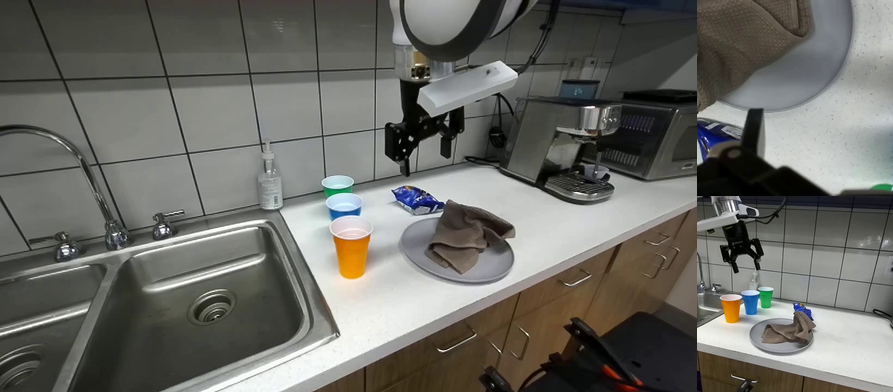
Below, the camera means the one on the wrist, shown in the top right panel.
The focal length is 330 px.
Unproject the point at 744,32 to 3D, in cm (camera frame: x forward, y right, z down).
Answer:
(40.6, -6.3, -8.2)

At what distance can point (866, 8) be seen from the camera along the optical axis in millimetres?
382

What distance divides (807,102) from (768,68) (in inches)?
2.81

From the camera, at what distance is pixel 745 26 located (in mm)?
400

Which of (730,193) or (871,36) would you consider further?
(871,36)

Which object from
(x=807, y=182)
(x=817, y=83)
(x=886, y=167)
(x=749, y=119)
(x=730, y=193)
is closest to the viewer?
(x=807, y=182)

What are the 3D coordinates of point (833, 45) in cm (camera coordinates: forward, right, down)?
(40.6, 4.7, -6.6)

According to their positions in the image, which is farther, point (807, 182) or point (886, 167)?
point (886, 167)

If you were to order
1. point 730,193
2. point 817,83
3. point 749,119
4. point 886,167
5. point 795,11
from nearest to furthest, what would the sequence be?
point 730,193 → point 749,119 → point 795,11 → point 817,83 → point 886,167

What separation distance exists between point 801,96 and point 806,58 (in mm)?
57

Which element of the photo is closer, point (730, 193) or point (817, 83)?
point (730, 193)

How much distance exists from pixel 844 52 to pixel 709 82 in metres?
0.172

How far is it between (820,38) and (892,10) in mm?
90

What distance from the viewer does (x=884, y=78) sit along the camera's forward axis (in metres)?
0.419

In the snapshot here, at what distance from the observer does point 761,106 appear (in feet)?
1.554

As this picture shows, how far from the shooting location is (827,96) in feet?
1.475

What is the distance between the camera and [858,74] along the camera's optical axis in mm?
424

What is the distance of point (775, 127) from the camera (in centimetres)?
49.3

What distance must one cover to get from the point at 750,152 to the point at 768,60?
1.048ft

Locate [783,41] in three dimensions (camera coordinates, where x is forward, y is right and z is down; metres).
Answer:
(0.396, -0.014, -0.069)

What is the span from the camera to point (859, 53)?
1.345 ft

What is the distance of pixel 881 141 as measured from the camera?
0.465 meters
